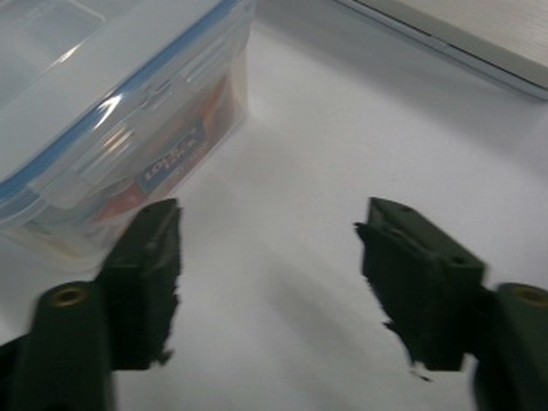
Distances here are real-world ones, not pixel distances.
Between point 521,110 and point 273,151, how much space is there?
120 millimetres

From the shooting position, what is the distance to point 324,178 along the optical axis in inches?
6.63

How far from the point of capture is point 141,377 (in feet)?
0.424

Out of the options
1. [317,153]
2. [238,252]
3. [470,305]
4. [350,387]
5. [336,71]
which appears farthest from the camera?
[336,71]

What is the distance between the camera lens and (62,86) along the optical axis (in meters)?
0.192

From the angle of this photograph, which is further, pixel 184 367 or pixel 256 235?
pixel 256 235

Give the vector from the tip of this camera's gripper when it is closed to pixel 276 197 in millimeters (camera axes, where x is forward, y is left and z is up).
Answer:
(51, -2, 10)

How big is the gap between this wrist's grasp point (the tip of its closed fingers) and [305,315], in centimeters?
4.7

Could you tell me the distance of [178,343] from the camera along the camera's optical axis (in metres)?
0.135

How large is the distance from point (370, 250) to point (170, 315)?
0.168ft

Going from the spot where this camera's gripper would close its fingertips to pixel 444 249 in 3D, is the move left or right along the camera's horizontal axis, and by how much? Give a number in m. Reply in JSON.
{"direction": "right", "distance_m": 0.034}

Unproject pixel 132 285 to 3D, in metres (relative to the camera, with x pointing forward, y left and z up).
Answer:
(0.066, 0.026, -0.015)

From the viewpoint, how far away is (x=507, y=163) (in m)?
0.173

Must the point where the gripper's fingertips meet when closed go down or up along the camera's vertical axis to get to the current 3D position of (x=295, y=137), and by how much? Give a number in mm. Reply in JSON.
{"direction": "up", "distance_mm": 38}

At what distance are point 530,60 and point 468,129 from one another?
4.0 cm

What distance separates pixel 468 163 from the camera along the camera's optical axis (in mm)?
173

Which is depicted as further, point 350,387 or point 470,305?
point 350,387

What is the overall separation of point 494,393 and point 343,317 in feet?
0.254

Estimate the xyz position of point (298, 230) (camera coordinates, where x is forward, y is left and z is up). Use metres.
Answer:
(0.157, -0.010, -0.010)

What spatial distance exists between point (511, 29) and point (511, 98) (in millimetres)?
33

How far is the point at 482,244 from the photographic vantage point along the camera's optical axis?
155mm

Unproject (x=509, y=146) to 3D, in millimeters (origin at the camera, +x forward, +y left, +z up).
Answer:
(177, -106, 27)

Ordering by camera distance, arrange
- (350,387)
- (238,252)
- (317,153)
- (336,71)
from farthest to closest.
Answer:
(336,71) > (317,153) > (238,252) > (350,387)

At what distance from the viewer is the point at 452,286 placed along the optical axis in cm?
7.1

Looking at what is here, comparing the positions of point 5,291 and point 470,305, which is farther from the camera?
point 5,291

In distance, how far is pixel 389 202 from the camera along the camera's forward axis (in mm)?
96

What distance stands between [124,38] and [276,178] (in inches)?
5.11
